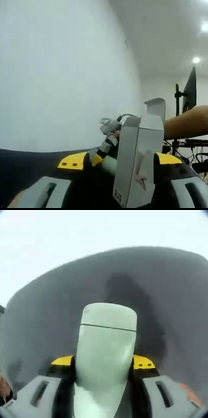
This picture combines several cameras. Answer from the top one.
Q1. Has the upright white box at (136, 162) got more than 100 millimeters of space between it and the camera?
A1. Yes.

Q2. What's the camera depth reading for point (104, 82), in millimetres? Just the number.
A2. 1007

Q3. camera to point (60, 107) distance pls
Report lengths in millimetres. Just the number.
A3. 581

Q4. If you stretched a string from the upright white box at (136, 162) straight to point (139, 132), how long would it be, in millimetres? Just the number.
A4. 59

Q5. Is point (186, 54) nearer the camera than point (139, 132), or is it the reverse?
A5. point (139, 132)

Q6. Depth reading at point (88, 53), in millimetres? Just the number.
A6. 784

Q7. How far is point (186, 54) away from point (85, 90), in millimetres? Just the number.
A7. 2096

